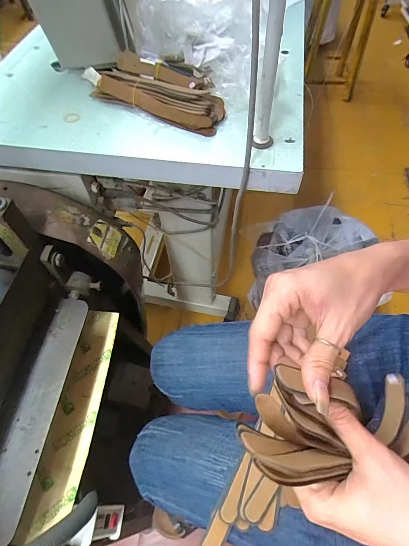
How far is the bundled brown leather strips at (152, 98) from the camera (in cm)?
47.4
